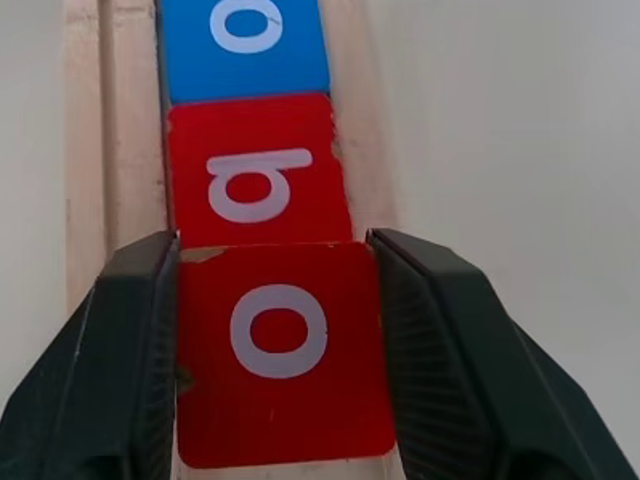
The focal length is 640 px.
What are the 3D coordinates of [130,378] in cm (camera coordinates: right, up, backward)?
(-1.9, -1.4, -6.3)

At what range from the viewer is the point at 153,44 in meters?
0.129

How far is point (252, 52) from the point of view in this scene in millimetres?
123

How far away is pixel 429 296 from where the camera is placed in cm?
7.7

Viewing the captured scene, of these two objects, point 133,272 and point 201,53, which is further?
point 201,53

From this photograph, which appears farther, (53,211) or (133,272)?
(53,211)

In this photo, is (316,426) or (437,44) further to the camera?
(437,44)

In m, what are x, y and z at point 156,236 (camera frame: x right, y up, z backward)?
(-0.026, 0.001, -0.098)

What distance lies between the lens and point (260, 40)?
124 millimetres

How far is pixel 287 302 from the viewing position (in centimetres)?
9.5

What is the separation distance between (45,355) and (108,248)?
0.180 ft

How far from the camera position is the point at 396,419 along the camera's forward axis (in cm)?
9.3

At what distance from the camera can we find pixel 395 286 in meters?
0.090

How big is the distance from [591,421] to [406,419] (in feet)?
0.088

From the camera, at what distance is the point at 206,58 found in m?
0.122

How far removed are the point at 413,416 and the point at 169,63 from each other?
0.264ft

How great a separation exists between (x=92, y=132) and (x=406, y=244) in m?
0.070

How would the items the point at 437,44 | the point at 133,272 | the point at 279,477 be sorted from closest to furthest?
the point at 133,272
the point at 279,477
the point at 437,44

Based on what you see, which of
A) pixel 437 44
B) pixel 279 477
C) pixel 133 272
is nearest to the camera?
pixel 133 272

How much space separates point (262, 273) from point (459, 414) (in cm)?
3.8

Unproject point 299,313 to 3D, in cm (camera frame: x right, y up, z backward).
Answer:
(-0.3, -1.1, -9.5)

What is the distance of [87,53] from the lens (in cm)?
12.8

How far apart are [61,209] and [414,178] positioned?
69 mm
